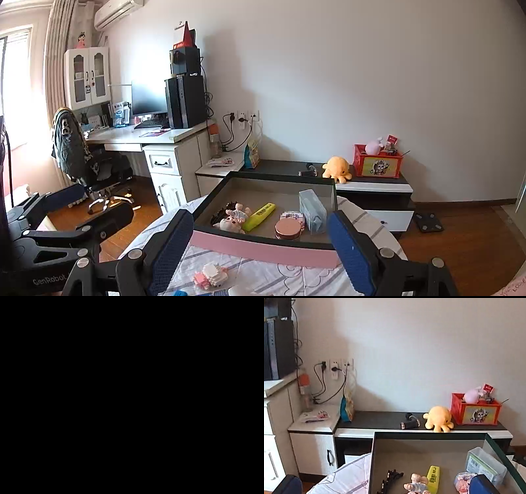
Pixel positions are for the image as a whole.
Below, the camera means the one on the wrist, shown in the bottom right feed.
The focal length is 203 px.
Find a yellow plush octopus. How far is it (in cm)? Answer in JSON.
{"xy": [438, 419], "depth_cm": 122.6}
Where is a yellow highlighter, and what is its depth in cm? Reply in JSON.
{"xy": [434, 482], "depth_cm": 36.0}
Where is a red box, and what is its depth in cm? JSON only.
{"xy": [475, 409], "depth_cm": 128.5}
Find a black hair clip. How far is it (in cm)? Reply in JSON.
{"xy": [387, 485], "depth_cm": 36.2}
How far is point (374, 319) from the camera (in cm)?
126.3
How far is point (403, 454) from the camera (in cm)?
46.9
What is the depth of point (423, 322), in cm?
127.0
